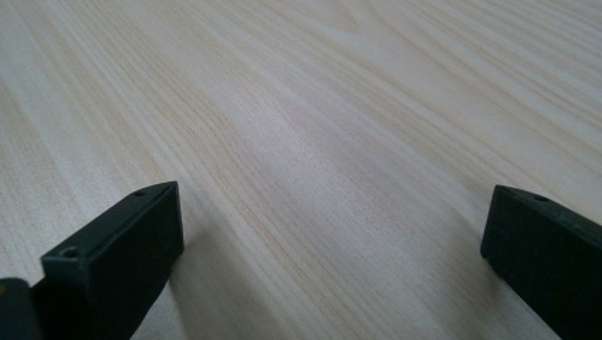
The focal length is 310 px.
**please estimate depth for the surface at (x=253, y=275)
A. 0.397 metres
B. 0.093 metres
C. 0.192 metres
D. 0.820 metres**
B. 0.093 metres

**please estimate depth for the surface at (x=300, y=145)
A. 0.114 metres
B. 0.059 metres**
A. 0.114 metres

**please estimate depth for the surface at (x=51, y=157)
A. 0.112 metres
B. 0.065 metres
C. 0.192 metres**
A. 0.112 metres

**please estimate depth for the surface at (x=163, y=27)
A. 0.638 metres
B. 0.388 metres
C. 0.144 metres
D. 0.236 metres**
C. 0.144 metres

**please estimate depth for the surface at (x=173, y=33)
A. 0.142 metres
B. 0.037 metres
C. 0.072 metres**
A. 0.142 metres

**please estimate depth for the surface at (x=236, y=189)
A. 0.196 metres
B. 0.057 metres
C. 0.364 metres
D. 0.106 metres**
D. 0.106 metres

